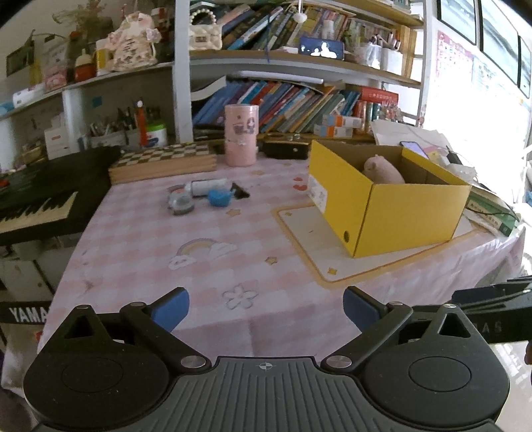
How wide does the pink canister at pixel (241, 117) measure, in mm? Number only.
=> 81
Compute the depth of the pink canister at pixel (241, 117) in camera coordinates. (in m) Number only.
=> 0.569
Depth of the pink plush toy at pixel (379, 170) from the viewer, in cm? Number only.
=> 44.8
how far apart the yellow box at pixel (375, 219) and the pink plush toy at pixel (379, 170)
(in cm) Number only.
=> 19.0
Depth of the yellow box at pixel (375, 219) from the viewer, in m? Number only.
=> 0.308
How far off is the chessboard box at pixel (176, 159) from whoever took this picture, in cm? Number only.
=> 56.6
